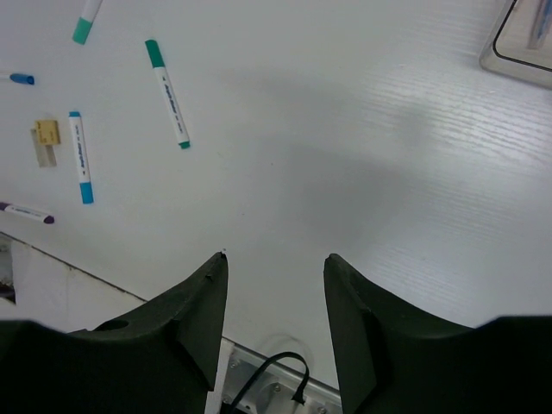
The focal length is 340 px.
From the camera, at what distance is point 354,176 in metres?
0.34

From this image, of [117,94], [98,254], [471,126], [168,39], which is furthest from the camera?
[98,254]

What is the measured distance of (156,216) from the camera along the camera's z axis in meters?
0.43

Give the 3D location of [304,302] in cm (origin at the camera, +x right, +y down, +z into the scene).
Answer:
(2.6, 10.4, 38.8)

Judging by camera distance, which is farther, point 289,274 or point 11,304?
point 11,304

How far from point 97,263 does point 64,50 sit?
11.33 inches

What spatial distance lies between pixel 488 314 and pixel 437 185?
135mm

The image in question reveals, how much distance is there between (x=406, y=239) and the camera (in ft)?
1.09

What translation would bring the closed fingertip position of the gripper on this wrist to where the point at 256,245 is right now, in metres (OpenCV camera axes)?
(-0.027, 0.018, 0.244)

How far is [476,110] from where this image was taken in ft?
0.94

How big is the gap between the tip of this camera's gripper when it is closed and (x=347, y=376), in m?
0.06

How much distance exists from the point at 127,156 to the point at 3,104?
22.6 centimetres

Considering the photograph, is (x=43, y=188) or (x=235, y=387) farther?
(x=43, y=188)

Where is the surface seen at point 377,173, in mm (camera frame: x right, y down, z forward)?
(92, -36, 327)

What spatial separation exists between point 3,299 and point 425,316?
2.445 ft

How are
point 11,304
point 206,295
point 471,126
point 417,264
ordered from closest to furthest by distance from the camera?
point 206,295 → point 471,126 → point 417,264 → point 11,304

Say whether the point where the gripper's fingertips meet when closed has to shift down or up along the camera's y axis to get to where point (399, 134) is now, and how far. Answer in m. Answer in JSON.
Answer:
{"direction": "up", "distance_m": 0.093}

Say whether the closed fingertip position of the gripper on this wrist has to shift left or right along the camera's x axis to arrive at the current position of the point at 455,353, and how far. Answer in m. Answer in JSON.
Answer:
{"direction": "right", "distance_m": 0.026}

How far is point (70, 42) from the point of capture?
416 millimetres

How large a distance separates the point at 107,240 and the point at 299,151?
309 millimetres

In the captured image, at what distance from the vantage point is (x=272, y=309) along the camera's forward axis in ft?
1.33

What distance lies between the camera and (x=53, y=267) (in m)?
0.52

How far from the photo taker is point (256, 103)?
0.35 metres

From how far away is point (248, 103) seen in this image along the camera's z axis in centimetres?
35.5

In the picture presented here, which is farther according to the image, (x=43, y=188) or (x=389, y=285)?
(x=43, y=188)

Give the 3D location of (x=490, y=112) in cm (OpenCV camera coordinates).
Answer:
(17.6, -8.3, 28.4)

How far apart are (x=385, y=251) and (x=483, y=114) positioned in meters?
0.15
